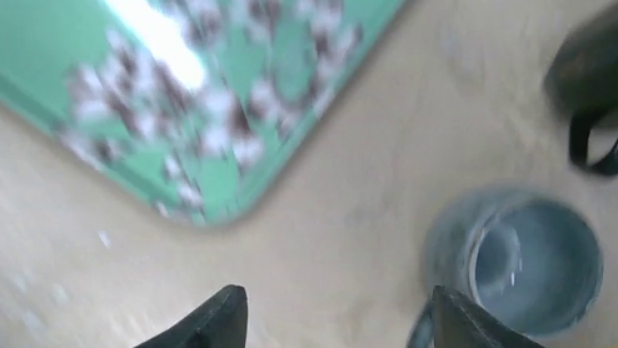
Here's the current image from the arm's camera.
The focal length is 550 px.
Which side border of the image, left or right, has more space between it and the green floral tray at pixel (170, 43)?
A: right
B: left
A
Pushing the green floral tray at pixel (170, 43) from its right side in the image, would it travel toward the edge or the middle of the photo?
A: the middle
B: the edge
B
